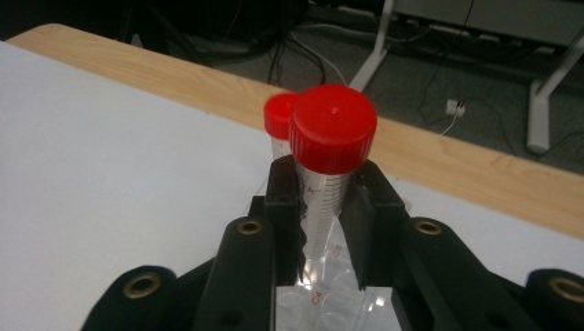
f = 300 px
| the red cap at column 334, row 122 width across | 17 millimeters |
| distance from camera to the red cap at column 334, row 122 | 58 millimeters |
